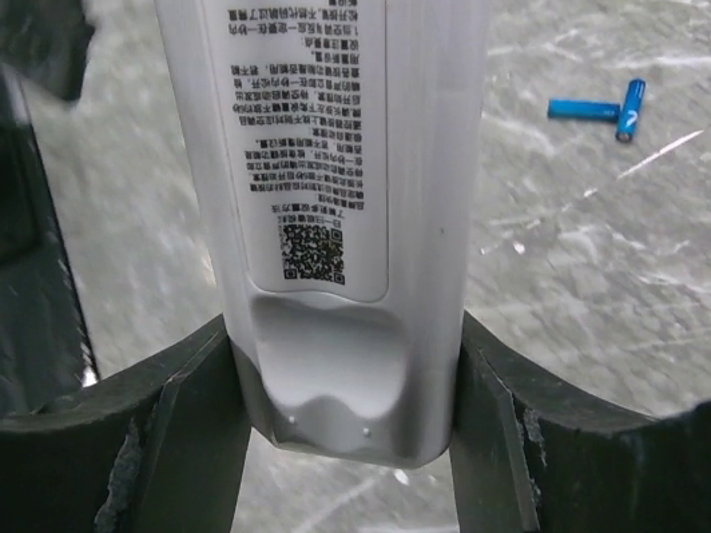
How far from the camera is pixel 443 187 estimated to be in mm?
80

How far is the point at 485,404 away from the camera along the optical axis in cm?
8.9

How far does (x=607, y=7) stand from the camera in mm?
358

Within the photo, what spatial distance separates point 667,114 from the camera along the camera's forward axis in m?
0.320

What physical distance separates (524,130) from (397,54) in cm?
28.9

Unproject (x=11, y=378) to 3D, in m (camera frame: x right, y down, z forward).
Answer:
(-0.210, 0.068, 0.326)

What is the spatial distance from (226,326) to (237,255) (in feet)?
0.098

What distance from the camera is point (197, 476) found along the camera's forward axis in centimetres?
9.6

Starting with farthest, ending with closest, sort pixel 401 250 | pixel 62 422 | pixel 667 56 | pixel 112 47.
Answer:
pixel 112 47 > pixel 667 56 > pixel 401 250 > pixel 62 422

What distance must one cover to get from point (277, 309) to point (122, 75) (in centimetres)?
39.3

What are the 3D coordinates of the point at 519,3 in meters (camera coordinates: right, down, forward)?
(0.120, -0.192, 0.372)

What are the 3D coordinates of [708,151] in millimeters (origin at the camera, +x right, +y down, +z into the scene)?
(213, -69, 307)

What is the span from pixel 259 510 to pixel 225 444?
18.7 centimetres

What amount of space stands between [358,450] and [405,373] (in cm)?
2.4

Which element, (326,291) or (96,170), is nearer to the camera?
(326,291)

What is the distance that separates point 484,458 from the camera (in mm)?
91

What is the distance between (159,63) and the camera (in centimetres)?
41.0

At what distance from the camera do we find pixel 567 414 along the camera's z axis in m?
0.070

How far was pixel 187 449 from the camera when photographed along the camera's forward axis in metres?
0.091

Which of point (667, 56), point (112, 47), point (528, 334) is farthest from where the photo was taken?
point (112, 47)

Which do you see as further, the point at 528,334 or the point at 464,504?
the point at 528,334

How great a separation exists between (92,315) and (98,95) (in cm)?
18.3

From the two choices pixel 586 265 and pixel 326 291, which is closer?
pixel 326 291
